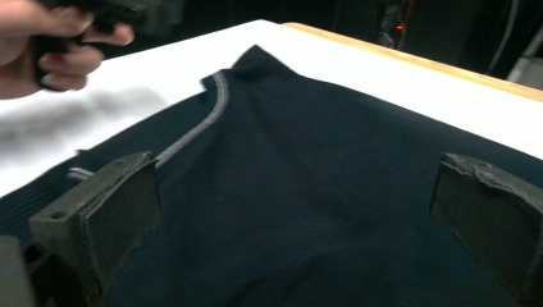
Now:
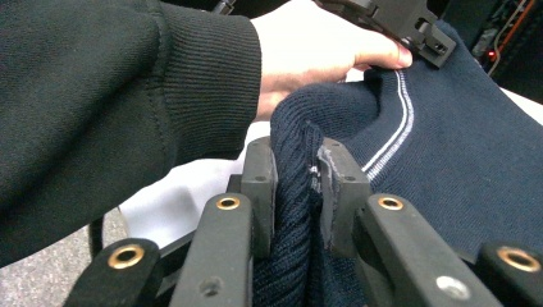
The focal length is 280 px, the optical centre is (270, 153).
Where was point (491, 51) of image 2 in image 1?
[398, 25]
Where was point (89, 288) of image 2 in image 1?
on the gripper
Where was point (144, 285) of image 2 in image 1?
on the gripper
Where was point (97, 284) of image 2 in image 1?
on the gripper
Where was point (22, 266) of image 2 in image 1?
out of view
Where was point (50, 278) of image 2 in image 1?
out of view
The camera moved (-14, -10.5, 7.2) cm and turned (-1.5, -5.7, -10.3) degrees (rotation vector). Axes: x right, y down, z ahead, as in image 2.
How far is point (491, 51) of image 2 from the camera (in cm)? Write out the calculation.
In image 1: (398, 25)
Lens distortion: small
Corrected for the turn = (398, 25) rotated by (1.5, 5.7, 10.3) degrees = (459, 38)
Parallax in x = 459 − 491 = -32 px
Pixels from centre = 459 − 270 = 189 px
Depth = (focal length × move right − pixels from centre × move ahead) ÷ parallax = (280 × (-14) − 189 × 7.2) ÷ (-32) = (-3920 − 1360.8) ÷ (-32) = -5280.8 ÷ (-32) = 165.0 cm
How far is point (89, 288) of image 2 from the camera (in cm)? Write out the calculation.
In image 1: it moves with the camera, so can't triangulate
Depth ≈ 5.0 cm
